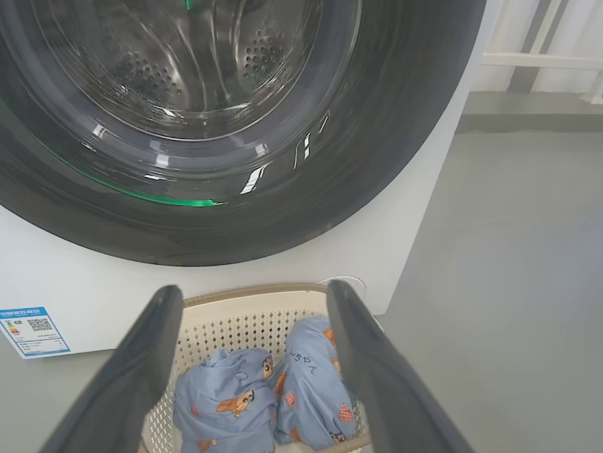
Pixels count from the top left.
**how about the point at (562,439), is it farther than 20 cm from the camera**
Yep

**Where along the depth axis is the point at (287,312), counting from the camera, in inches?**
20.3 in

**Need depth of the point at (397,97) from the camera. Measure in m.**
0.336 m

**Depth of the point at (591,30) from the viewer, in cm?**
130.1 cm

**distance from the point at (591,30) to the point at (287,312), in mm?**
1509 mm

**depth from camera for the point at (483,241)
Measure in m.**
0.842 m

